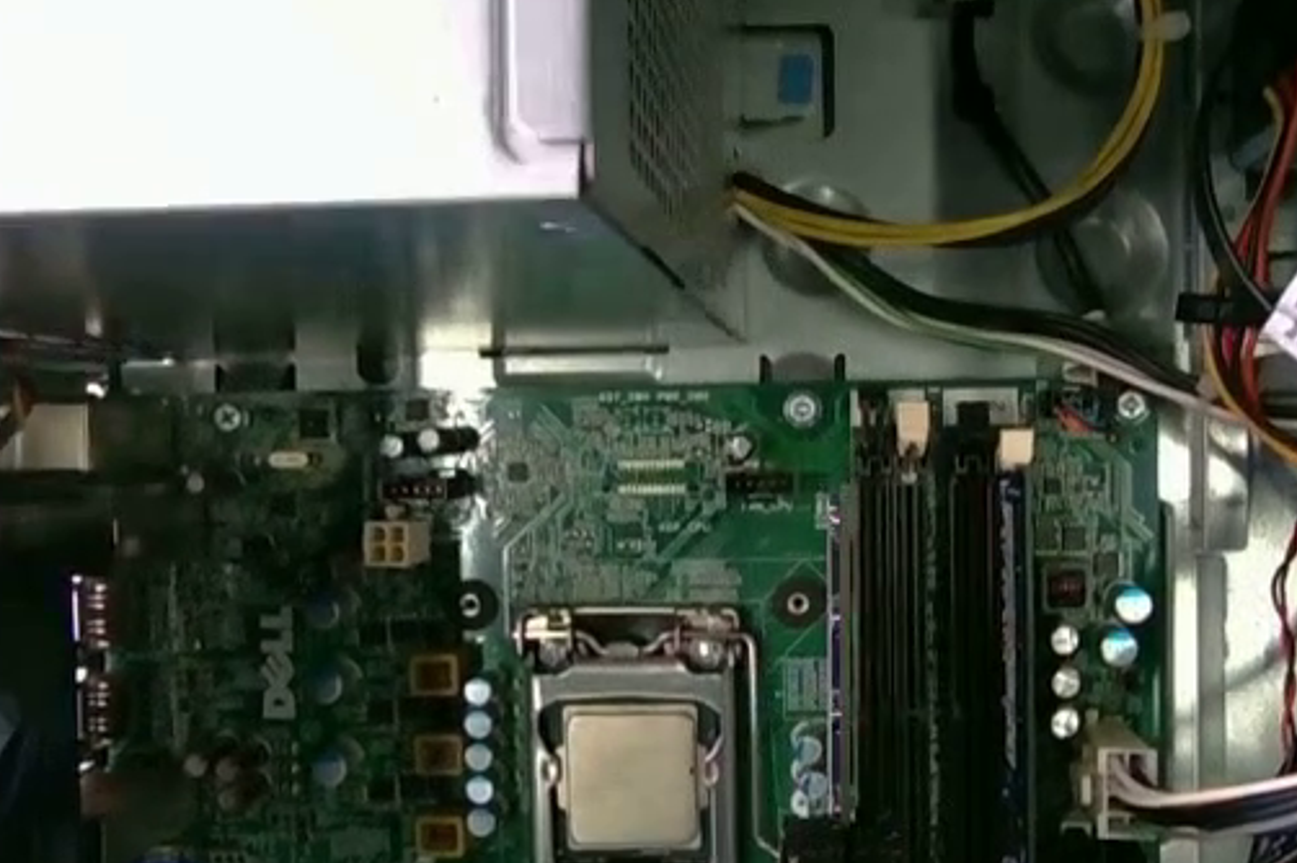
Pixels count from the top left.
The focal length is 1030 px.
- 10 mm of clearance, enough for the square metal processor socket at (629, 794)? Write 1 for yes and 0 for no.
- 0
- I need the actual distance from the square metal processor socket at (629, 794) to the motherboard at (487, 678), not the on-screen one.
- 41 mm
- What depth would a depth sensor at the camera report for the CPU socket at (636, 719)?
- 225 mm
